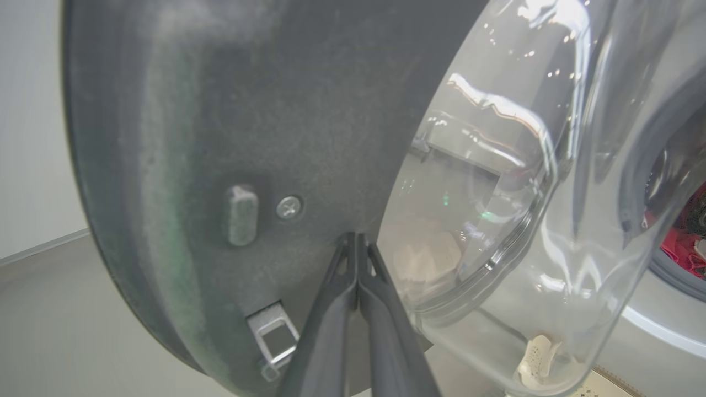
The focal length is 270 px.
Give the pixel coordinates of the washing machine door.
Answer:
[248,110]

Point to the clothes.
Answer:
[682, 248]

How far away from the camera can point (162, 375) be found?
43.9cm
